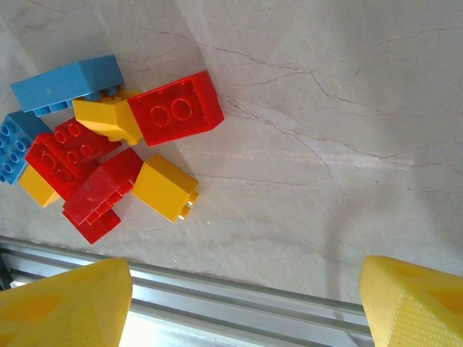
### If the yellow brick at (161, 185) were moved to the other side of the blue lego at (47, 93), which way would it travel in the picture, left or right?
left

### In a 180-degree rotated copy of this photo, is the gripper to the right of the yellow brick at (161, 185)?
no

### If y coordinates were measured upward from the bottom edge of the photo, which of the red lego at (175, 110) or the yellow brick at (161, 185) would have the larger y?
the red lego

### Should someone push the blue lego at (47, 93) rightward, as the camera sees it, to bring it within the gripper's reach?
yes

